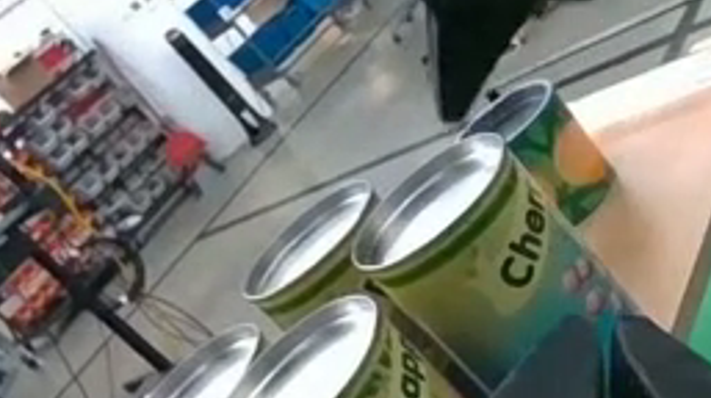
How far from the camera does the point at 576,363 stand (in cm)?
8.7

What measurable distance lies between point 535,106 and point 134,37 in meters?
5.579

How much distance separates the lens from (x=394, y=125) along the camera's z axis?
4.278 m

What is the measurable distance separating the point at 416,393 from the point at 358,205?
0.409 ft

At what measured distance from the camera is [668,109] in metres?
0.466

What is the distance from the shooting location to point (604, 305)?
308 millimetres

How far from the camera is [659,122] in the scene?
460mm

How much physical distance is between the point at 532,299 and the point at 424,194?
57 mm

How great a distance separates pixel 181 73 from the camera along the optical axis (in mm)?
5845

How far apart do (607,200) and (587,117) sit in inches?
4.35

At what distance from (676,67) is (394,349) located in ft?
1.045

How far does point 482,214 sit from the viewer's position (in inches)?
11.37

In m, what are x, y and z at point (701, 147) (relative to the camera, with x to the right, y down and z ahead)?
(0.167, -0.025, 0.412)

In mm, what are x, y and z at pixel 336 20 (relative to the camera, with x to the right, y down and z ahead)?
(-104, -1172, 6013)

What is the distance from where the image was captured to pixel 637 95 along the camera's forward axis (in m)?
0.508

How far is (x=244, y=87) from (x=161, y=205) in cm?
89.1

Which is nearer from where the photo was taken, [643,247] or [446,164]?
[446,164]

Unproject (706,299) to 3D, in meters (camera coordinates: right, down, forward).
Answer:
(0.231, 0.067, 0.562)

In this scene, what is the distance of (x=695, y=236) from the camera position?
14.15 inches
